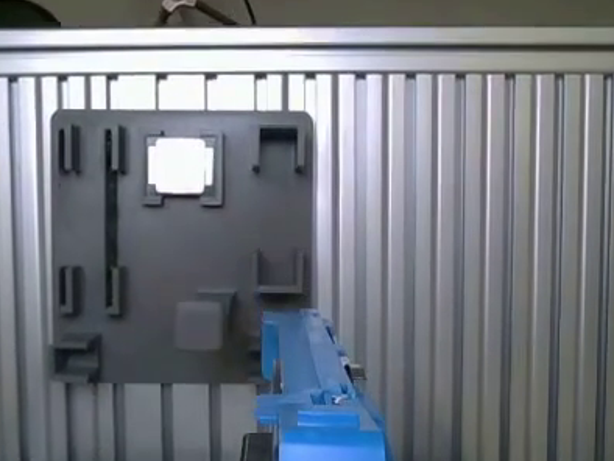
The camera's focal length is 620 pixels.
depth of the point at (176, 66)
0.490 m from the camera.

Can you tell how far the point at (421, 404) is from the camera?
That's 0.498 m.

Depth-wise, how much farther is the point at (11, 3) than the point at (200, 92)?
0.717 m more distance.

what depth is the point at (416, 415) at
Close to 0.497 m.

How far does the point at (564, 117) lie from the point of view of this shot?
0.518 m, roughly.

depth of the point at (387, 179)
Looks like 0.505 m.

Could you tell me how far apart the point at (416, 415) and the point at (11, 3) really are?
About 1.154 m apart.

